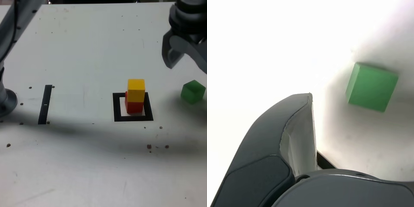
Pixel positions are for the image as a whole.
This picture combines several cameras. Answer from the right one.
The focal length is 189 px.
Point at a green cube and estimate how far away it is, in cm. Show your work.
Location: (372, 87)
Opposite edges: (365, 107), (377, 67)
Size in the image = √((377 - 365)² + (107 - 67)²) = 42 px
True size ≈ 4.3 cm
Distance = focal length · true size / size in the image = 189 · 4.3 / 42 = 19.3 cm
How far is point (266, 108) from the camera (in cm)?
25.5
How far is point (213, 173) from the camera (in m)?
0.307
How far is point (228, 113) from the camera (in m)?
0.264
